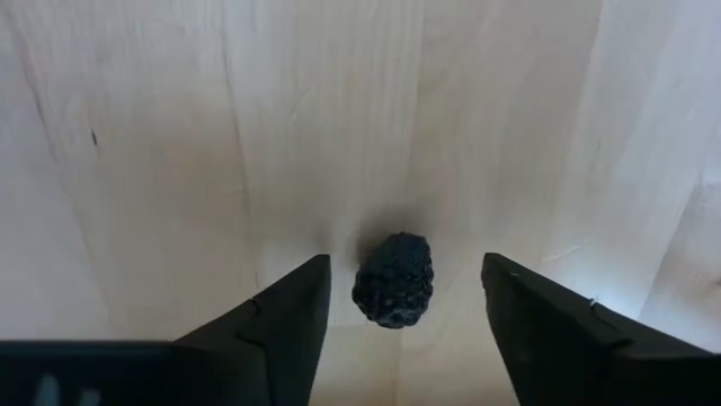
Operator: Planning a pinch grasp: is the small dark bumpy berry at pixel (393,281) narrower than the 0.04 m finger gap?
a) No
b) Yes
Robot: b
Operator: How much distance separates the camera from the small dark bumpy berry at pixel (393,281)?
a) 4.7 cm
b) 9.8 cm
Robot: b
